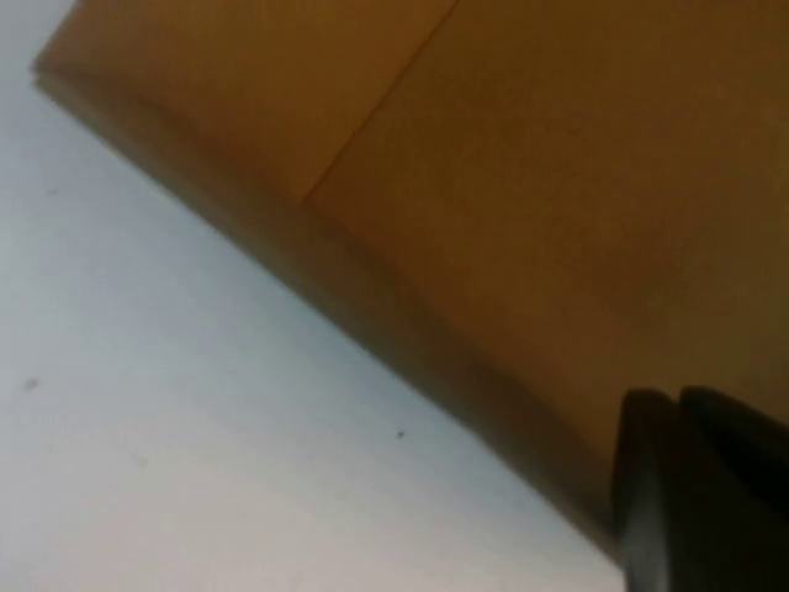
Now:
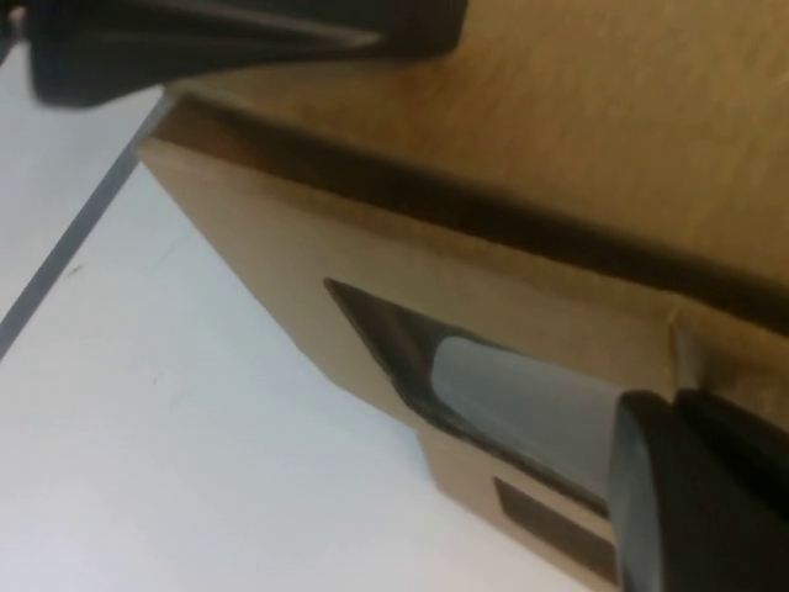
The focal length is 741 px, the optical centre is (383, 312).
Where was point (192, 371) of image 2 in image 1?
out of view
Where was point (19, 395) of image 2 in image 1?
out of view
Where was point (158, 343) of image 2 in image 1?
out of view
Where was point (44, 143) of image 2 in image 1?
out of view
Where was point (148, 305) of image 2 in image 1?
out of view
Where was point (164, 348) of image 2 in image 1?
out of view
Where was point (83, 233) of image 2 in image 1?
out of view
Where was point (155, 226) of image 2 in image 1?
out of view
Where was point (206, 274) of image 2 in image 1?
out of view
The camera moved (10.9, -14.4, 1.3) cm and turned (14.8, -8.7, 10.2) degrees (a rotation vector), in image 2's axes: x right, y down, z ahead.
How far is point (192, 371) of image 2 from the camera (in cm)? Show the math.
In image 1: out of view, so can't triangulate
Depth by eye ≈ 53.6 cm
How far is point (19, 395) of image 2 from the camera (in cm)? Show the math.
In image 1: out of view, so can't triangulate
Depth by eye ≈ 58.7 cm
